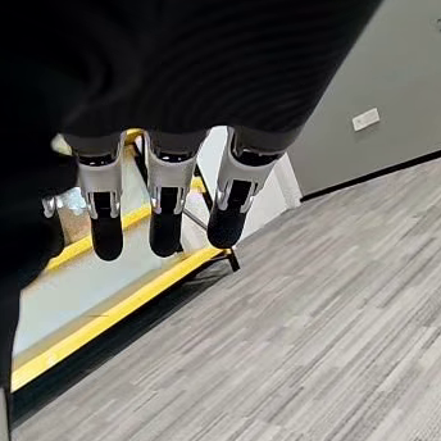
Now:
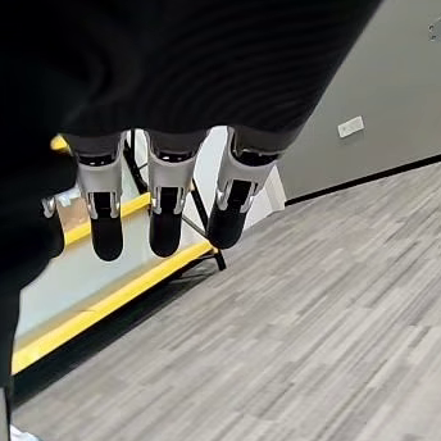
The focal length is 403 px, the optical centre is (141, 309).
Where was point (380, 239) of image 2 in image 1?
[396, 235]
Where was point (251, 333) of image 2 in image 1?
[264, 336]
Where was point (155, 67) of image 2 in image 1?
on the gripper
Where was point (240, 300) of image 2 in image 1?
[253, 302]
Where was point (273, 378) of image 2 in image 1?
[283, 382]
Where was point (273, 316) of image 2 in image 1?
[286, 317]
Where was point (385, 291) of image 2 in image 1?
[398, 290]
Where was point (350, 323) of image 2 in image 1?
[362, 324]
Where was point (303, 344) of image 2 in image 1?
[314, 346]
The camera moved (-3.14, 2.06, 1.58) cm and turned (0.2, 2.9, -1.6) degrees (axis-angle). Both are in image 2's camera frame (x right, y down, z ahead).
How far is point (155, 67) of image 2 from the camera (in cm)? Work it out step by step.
In image 1: it moves with the camera, so can't triangulate
Depth ≈ 6.3 cm
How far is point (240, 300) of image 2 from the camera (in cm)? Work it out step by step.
In image 1: (253, 302)
Lens distortion: small
With the camera's turn undone = (253, 302) rotated by (-0.2, -2.9, 1.6) degrees = (231, 306)
Disparity in x = 231 - 240 = -9 px, too small to triangulate
Depth ≈ 153.8 cm
